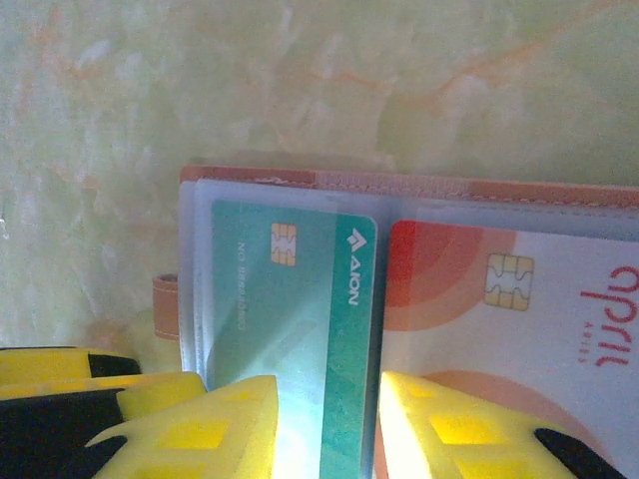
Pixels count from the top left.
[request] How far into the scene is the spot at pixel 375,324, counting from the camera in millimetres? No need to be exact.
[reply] 100
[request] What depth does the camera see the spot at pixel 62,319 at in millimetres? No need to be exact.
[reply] 217
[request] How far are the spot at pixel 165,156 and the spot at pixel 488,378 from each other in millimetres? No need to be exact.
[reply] 135
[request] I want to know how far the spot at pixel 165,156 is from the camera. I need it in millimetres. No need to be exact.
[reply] 152
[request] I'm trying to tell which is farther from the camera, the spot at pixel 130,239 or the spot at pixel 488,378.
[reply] spot at pixel 130,239
